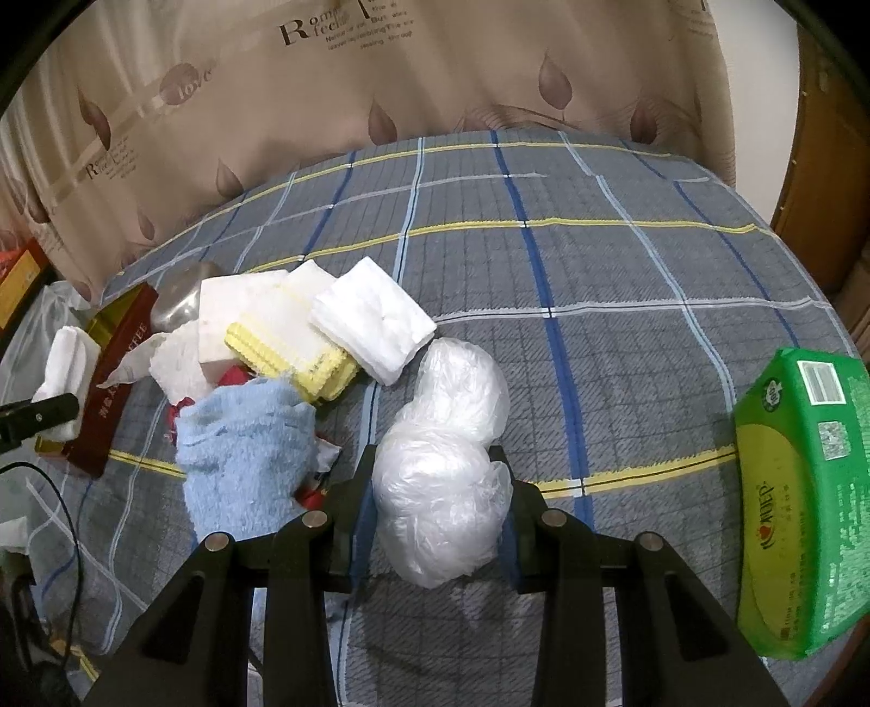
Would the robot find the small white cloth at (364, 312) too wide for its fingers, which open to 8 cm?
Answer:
no
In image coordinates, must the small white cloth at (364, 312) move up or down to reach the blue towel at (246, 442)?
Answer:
down
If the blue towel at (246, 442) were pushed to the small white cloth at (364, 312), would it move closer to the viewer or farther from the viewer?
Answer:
farther
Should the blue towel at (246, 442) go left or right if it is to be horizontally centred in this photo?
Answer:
right
